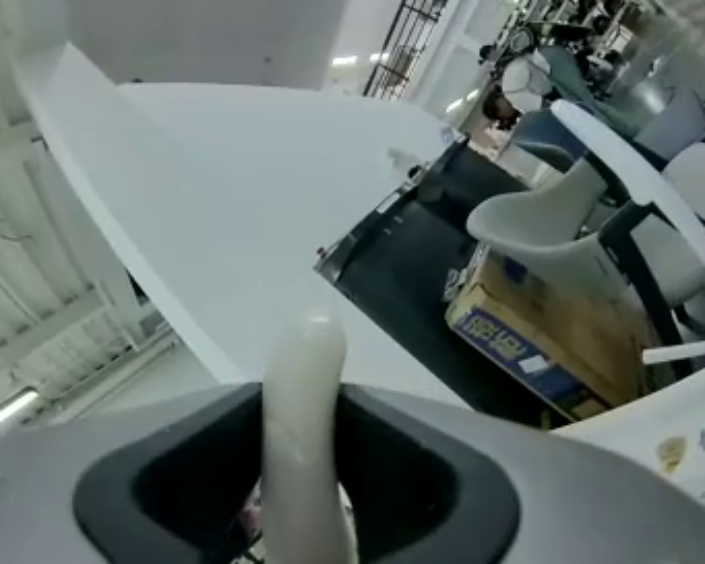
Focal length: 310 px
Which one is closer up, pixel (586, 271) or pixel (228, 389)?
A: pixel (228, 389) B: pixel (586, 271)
A
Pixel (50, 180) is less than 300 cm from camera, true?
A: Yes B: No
A
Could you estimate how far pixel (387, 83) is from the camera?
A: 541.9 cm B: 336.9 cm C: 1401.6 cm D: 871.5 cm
A
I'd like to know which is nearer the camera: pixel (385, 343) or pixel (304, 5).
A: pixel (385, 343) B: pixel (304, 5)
A
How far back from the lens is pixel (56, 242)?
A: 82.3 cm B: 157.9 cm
B
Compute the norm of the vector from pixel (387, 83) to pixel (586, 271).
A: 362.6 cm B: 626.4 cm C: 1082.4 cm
B
